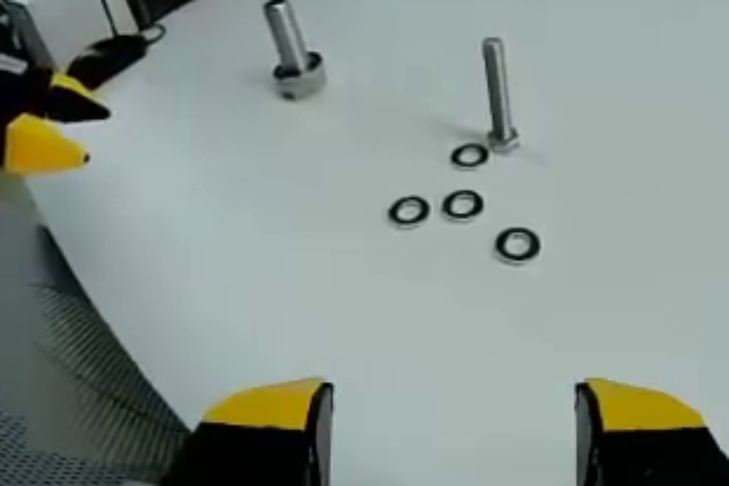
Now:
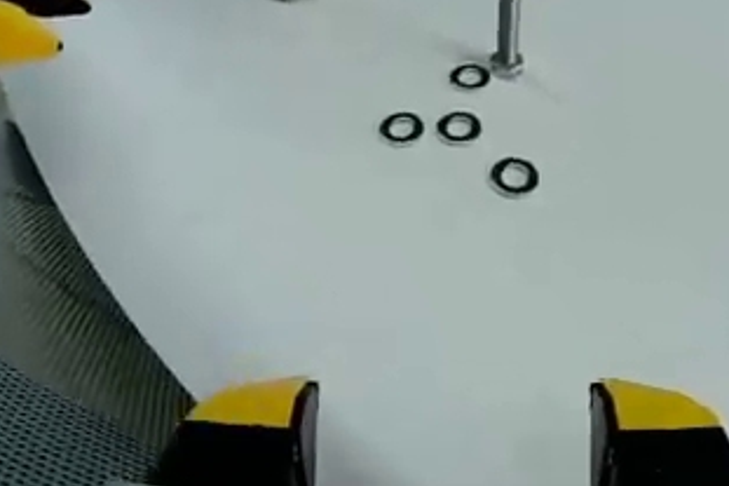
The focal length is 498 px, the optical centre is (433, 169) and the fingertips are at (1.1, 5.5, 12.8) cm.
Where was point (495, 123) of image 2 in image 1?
[496, 197]
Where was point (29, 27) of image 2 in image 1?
[56, 139]
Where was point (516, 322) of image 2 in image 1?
[524, 379]
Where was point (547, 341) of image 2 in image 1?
[554, 393]
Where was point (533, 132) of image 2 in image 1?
[533, 202]
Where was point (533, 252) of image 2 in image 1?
[536, 313]
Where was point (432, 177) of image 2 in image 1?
[438, 253]
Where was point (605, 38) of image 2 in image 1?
[595, 101]
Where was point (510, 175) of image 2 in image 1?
[512, 244]
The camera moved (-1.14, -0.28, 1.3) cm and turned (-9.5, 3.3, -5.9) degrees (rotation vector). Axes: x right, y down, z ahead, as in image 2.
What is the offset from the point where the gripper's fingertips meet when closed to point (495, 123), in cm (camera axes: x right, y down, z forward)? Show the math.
Match in image 1: (496, 197)
Lens distortion: small
Corrected for the turn = (496, 197) rotated by (9.5, -3.3, 5.9) degrees = (468, 119)
Disparity in x = 468 - 495 = -27 px
Pixels from centre = 468 - 433 = 35 px
Depth = (focal length * move right - pixels from centre * move ahead) / disparity = (498 * (-1.14) - 35 * 1.3) / (-27) = (-567.72 - 45.5) / (-27) = -613.22 / (-27) = 22.7 cm
Right of the camera = (x - centre x) * depth / focal length = (495 - 433) * 22.7 / 498 = 2.8 cm
Down from the camera = (y - centre y) * depth / focal length = (123 - 169) * 22.7 / 498 = -2.1 cm
Offset = (right, down, depth) - fingertips = (2.8, -2.1, 22.7) - (1.1, 5.5, 12.8) = (1.7, -7.6, 9.9) cm
Between the fingers? no
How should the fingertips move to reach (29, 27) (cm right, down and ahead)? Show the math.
Match in image 1: (56, 139)
Lens distortion: too large to triangulate
Estimated depth ~ 17.1 cm
Right of the camera ~ -19.3 cm
Down from the camera ~ -6.8 cm
Offset = (right, down, depth) - fingertips = (-19.3, -6.8, 17.1) - (1.1, 5.5, 12.8) = (-20.4, -12.3, 4.3) cm
Between the fingers? no
